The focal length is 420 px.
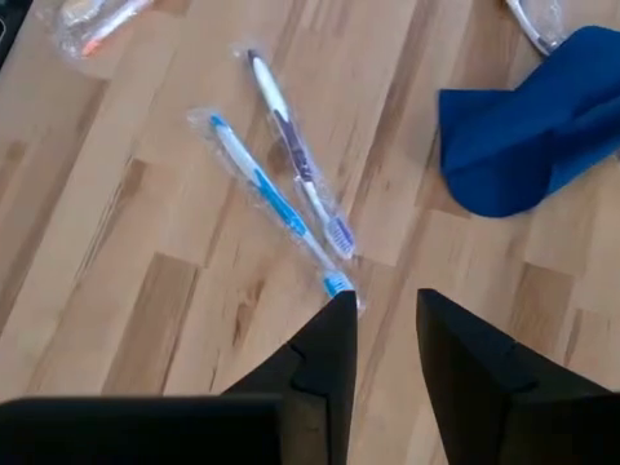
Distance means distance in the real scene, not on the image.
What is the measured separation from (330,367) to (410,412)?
0.249m

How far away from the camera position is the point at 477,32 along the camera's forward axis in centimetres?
32.4

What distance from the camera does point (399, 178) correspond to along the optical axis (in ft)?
1.023

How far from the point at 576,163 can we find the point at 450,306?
0.250m

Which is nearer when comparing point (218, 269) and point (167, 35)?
point (218, 269)

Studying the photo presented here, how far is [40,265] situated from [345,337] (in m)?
0.333

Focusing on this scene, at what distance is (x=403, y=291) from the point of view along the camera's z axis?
0.297 m

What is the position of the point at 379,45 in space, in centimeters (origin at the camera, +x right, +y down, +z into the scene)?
(5.6, -15.1, 33.3)

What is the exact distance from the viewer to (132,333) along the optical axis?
0.318 meters

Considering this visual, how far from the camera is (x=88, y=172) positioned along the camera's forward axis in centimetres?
34.5

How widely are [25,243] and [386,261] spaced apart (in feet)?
0.905

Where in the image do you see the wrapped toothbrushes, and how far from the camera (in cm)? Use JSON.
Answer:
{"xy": [270, 194], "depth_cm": 31.7}

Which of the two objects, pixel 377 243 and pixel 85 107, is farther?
pixel 85 107

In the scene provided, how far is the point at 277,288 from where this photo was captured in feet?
1.016

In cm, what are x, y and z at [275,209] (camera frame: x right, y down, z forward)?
(-2.4, -1.7, 31.7)

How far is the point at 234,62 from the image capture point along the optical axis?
346 mm

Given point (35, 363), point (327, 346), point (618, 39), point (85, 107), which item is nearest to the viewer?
point (327, 346)

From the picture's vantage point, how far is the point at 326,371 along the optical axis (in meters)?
0.064
